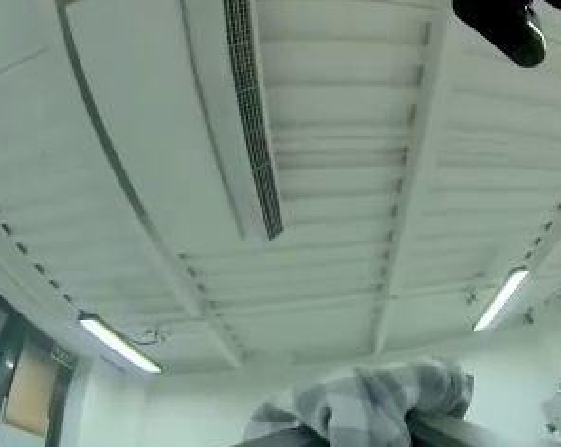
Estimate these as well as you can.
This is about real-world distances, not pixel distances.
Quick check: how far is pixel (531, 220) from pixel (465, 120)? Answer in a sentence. Pixel (465, 120) lies at a distance from pixel (531, 220) of about 148 cm.
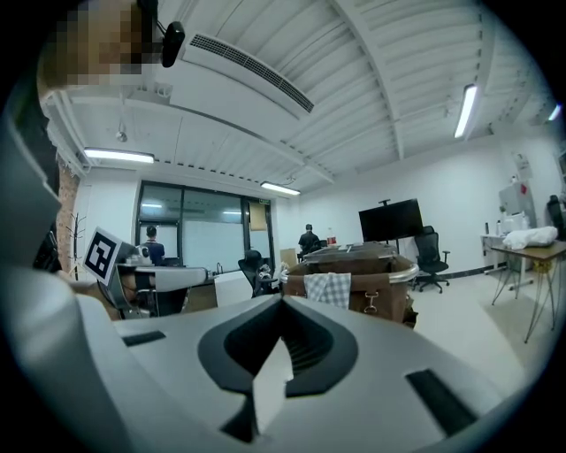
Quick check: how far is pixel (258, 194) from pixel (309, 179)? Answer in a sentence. Pixel (309, 179) lies at a distance from pixel (258, 194) of about 156 cm.
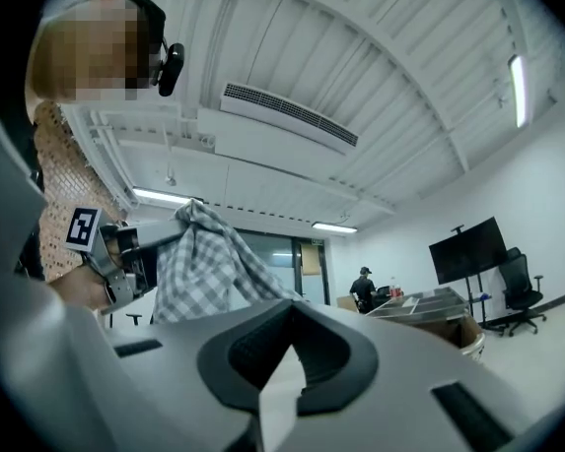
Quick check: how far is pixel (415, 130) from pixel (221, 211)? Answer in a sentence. Pixel (221, 211) lies at a distance from pixel (415, 130) of about 372 cm.
